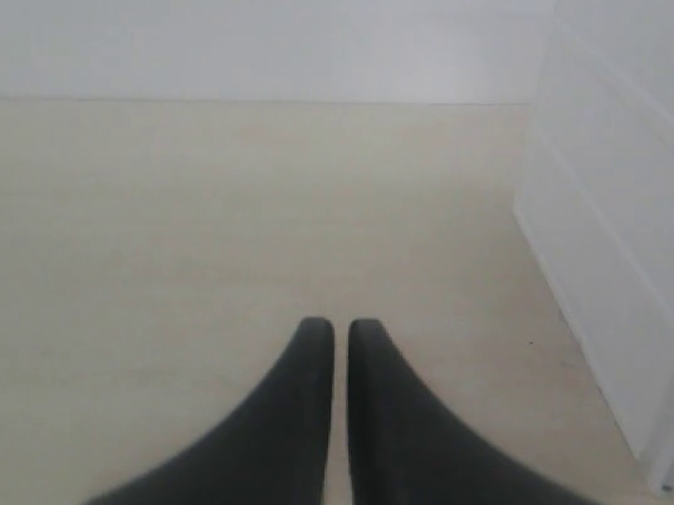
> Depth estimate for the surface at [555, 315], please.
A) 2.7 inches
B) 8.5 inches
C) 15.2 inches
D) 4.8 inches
C
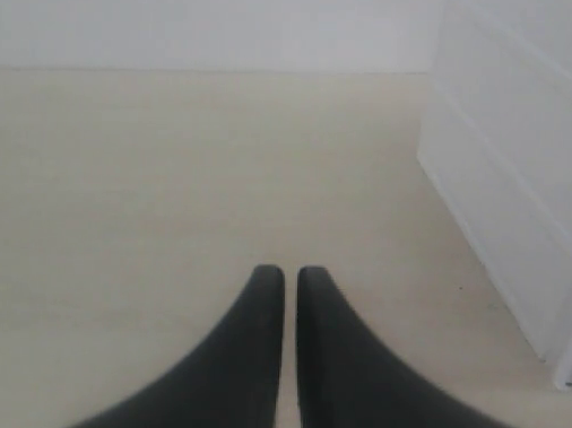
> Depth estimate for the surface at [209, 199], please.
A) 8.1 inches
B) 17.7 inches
B
